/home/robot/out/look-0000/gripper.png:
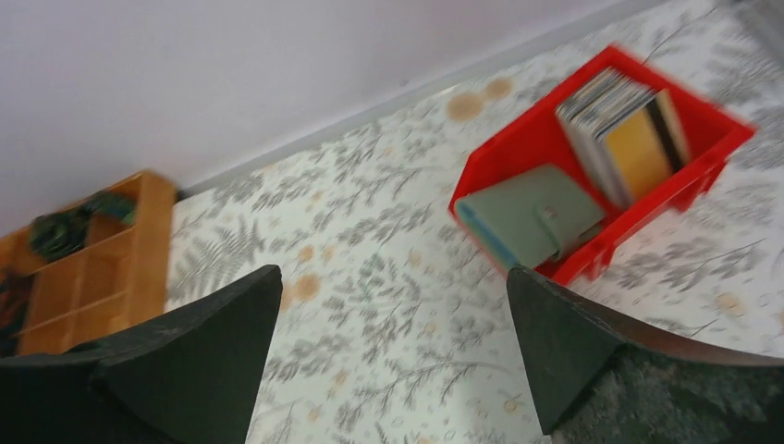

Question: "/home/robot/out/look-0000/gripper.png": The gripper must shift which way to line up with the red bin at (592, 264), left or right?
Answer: right

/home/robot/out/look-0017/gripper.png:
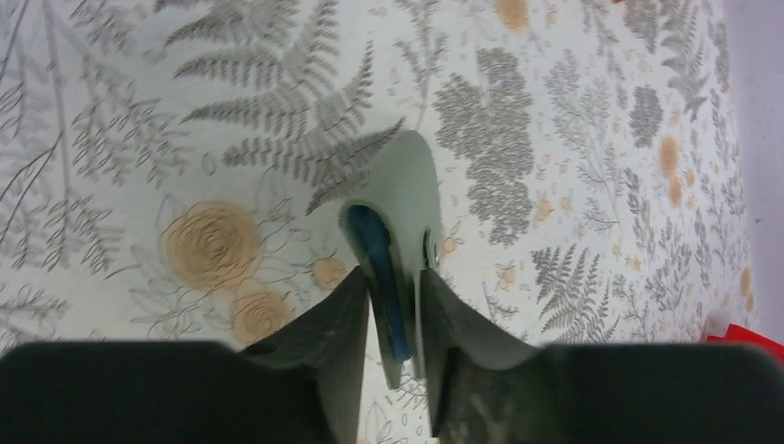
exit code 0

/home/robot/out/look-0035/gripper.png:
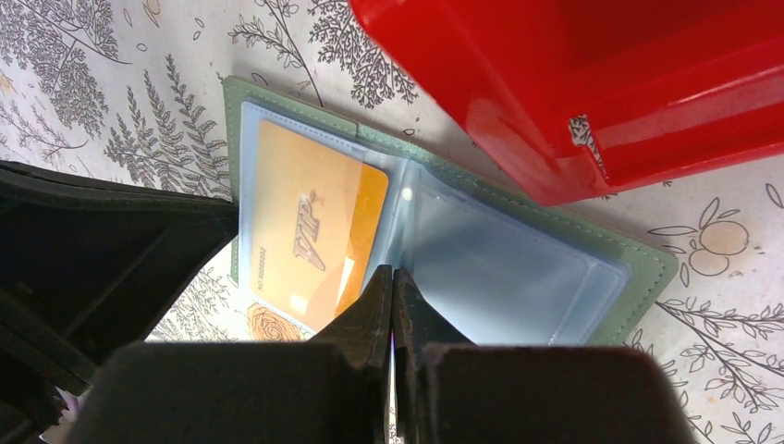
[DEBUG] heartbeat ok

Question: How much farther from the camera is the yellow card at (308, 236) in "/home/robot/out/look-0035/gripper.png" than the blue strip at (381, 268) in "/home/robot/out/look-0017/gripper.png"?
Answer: 0.030 m

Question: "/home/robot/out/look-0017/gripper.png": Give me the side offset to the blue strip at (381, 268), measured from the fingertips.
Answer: 0.004 m to the left

